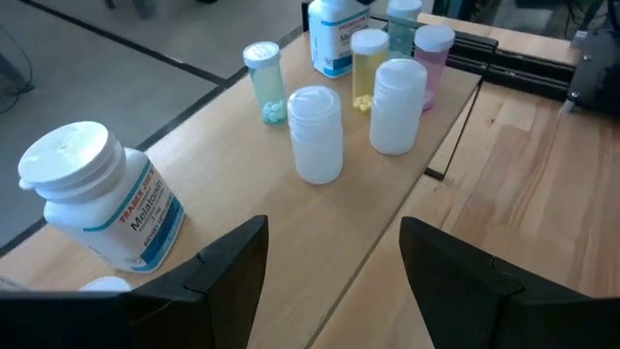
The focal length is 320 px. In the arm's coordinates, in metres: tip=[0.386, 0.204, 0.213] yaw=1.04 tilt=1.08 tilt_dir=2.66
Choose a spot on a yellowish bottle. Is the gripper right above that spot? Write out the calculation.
Yellowish bottle: at (369, 39)
Where the gripper would land: (345, 307)
Offset right in the picture ≈ 0.029 m
Offset up in the picture ≈ 0.150 m
Picture right, in the arm's axes = (cos(yaw), sin(yaw)) = (cos(1.04), sin(1.04)) = (0.506, 0.862)
Picture up, in the arm's axes = (-sin(yaw), cos(yaw)) = (-0.862, 0.506)
Move = offset right × picture right + offset up × picture up = 0.029 × (0.506, 0.862) + 0.150 × (-0.862, 0.506) = (-0.115, 0.101) m
New position = tip + move = (0.386, 0.204) + (-0.115, 0.101) = (0.271, 0.305) m
Length of the move = √((-0.115)² + 0.101²) = 0.153 m
Lined up (within 0.02 m)? 0.153 ≥ 0.02, so no
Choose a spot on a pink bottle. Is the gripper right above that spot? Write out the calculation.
Pink bottle: at (433, 35)
Where the gripper would land: (345, 307)
Offset right in the picture ≈ 0.075 m
Offset up in the picture ≈ 0.164 m
Picture right, in the arm's axes = (cos(yaw), sin(yaw)) = (cos(1.04), sin(1.04)) = (0.506, 0.862)
Picture up, in the arm's axes = (-sin(yaw), cos(yaw)) = (-0.862, 0.506)
Move = offset right × picture right + offset up × picture up = 0.075 × (0.506, 0.862) + 0.164 × (-0.862, 0.506) = (-0.103, 0.148) m
New position = tip + move = (0.386, 0.204) + (-0.103, 0.148) = (0.283, 0.352) m
Length of the move = √((-0.103)² + 0.148²) = 0.180 m
Lined up (within 0.02 m)? 0.180 ≥ 0.02, so no
